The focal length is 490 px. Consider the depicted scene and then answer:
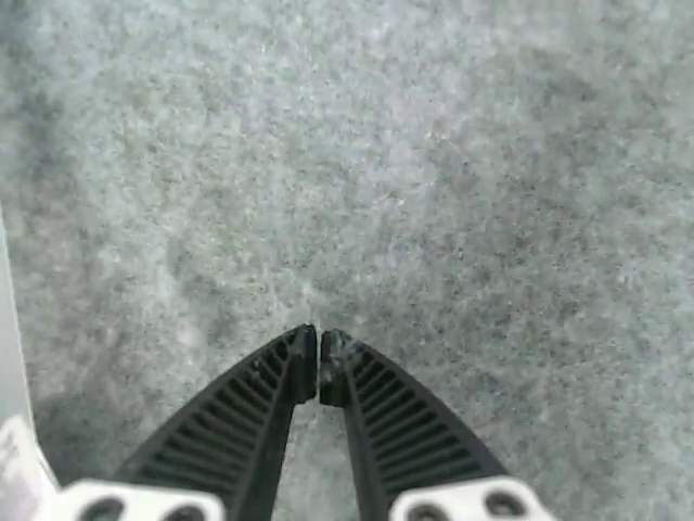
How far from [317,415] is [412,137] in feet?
0.281

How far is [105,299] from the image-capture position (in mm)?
138

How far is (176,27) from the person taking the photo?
0.151 m

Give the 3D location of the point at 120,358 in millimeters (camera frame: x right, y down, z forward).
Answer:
(-65, 27, 135)

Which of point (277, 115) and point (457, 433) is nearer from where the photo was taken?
point (457, 433)

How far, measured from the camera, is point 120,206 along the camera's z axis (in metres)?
0.142

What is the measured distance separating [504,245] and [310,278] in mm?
58

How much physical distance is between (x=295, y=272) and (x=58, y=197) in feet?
0.236

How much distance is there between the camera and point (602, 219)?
0.480ft

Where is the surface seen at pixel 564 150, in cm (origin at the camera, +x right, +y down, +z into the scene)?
(6.3, -3.4, 14.9)

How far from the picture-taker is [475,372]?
0.138m

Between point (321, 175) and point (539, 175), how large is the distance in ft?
0.215

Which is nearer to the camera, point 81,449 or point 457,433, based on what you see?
point 457,433

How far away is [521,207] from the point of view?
0.146m

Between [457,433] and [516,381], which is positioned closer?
[457,433]

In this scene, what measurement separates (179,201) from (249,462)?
0.276ft

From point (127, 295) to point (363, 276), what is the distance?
0.219 feet

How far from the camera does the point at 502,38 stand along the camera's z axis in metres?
0.154

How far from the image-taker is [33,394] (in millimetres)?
133

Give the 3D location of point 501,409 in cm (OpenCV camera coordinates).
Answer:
(4.0, 4.1, 13.6)

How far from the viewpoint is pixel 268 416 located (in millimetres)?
99
